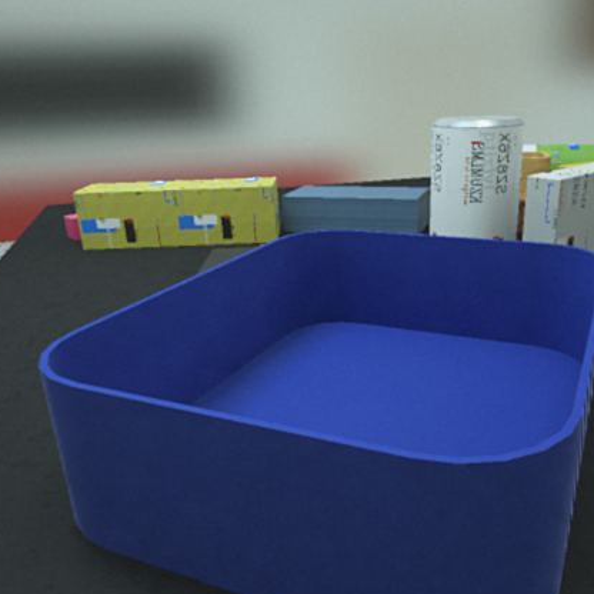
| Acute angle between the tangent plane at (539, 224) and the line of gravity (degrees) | 0° |
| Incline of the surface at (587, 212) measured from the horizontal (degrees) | 90° |
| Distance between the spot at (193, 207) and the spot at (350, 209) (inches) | 5.9 inches |
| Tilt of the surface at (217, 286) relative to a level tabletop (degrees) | 90° |
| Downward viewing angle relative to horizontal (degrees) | 18° |
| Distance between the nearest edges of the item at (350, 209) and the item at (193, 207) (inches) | 0.2 inches |
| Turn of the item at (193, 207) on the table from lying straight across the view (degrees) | 2° |
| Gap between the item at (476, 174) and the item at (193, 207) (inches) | 5.8 inches |
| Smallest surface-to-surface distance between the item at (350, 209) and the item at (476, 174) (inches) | 1.2 inches |
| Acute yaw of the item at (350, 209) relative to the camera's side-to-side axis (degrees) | 21° |
